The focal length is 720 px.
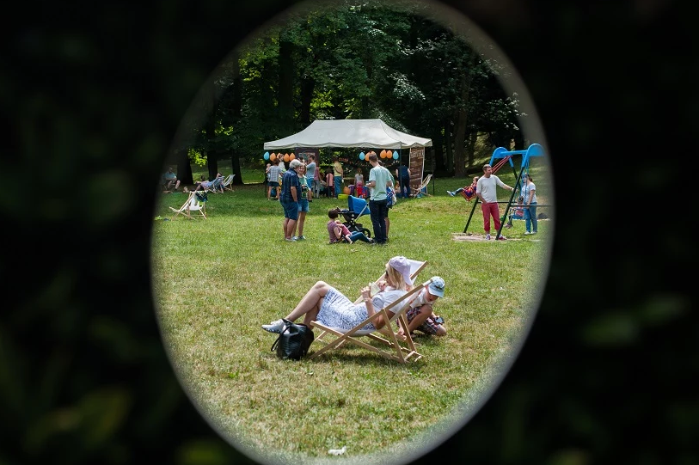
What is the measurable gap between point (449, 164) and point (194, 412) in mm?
37023

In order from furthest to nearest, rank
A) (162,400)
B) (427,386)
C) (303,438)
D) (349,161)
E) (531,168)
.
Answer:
(349,161)
(531,168)
(427,386)
(303,438)
(162,400)

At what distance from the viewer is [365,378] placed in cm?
663

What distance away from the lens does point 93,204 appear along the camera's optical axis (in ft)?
4.14

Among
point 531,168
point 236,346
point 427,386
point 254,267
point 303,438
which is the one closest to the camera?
point 303,438

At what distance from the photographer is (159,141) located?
1334 mm

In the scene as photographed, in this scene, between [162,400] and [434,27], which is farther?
[434,27]

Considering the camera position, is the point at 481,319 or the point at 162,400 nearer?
the point at 162,400

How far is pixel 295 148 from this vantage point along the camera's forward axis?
26.0 metres

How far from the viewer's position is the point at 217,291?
10.7 m

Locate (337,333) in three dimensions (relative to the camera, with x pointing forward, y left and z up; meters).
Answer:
(7.13, 0.12, -0.99)

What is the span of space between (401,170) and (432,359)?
19.3m

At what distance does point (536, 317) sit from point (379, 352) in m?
5.64

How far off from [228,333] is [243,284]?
3002 millimetres

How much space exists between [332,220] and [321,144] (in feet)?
32.8

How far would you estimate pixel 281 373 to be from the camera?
6765 mm

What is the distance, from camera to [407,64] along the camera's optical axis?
3561cm

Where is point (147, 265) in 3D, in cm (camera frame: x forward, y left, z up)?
(135, 38, -6)

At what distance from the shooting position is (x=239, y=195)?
90.2 feet

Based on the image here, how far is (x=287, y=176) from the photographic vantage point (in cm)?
1499

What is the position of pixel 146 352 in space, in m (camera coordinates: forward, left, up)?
(1.34, 0.38, -0.22)

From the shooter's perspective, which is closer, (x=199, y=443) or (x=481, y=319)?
(x=199, y=443)

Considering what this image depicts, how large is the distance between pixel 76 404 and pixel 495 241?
1437 centimetres
